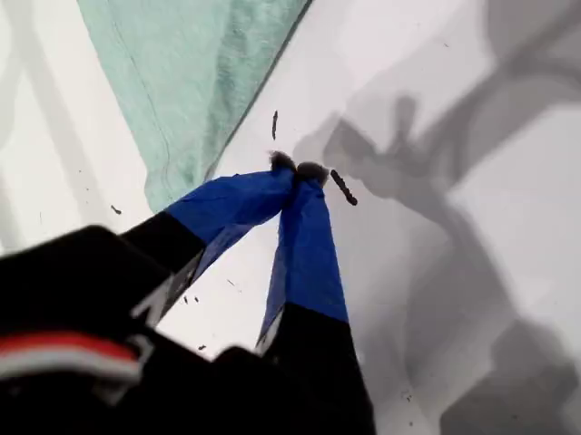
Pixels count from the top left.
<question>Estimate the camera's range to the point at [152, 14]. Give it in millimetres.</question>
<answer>215mm</answer>
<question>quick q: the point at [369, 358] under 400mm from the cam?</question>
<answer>yes</answer>
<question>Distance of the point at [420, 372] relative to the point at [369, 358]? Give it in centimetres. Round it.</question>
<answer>2cm</answer>
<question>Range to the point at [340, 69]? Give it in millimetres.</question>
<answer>164mm</answer>
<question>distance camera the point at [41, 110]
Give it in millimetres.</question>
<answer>324mm</answer>
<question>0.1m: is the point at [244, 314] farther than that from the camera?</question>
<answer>yes</answer>
